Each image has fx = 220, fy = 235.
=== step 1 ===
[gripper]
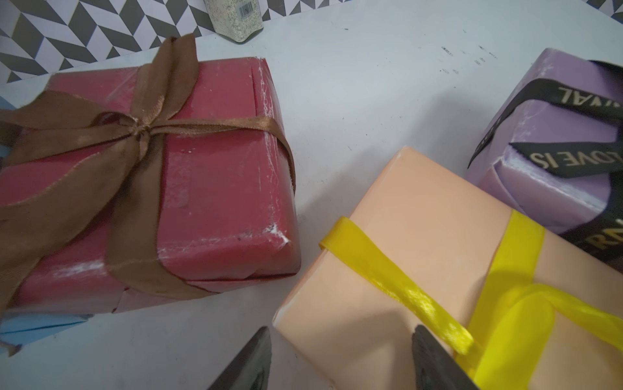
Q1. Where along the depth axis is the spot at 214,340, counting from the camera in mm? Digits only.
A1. 146

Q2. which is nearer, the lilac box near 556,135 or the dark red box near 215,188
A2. dark red box

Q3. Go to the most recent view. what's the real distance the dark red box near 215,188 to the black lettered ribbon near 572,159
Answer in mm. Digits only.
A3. 199

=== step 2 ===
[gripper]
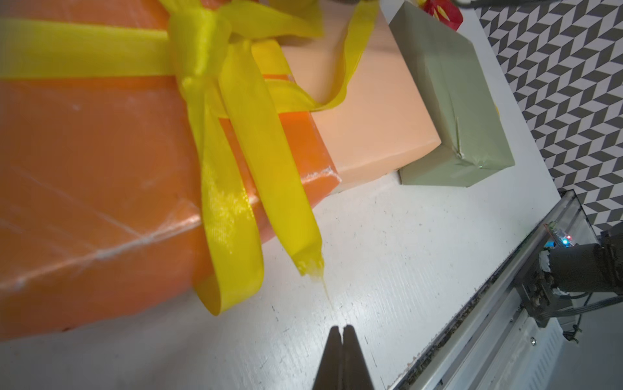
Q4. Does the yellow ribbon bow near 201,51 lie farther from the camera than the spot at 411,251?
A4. No.

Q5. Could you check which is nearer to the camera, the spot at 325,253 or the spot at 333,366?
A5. spot at 333,366

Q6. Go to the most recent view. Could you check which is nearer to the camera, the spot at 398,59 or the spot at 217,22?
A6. spot at 217,22

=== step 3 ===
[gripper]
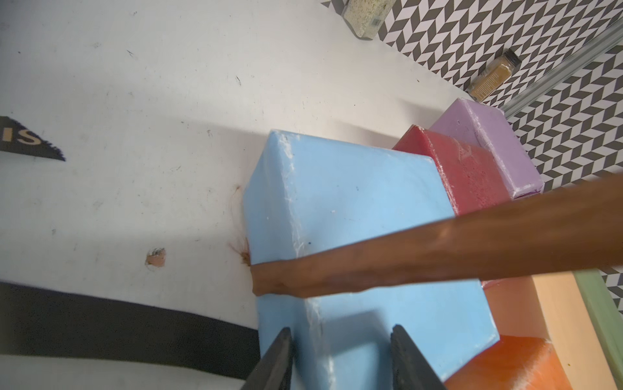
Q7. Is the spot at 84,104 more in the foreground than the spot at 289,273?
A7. No.

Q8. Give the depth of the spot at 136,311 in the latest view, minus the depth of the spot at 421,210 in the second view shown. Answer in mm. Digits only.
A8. -150

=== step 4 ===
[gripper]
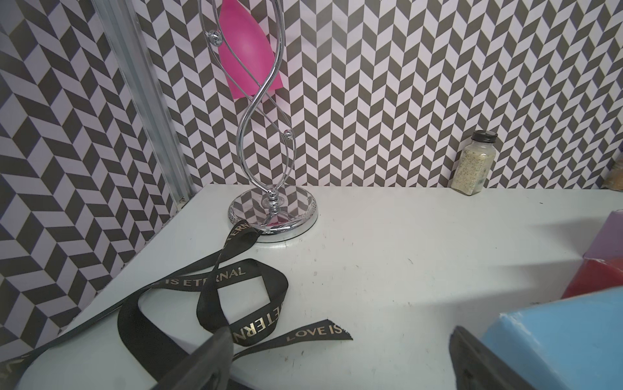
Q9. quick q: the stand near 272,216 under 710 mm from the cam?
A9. Yes.

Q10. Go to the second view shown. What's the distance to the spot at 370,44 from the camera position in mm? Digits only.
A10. 191

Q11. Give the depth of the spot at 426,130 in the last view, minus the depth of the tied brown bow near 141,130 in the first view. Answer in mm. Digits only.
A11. 349

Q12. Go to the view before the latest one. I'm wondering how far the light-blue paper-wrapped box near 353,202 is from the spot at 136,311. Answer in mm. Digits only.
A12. 130

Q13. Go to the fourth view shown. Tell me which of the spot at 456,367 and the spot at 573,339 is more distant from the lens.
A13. spot at 573,339

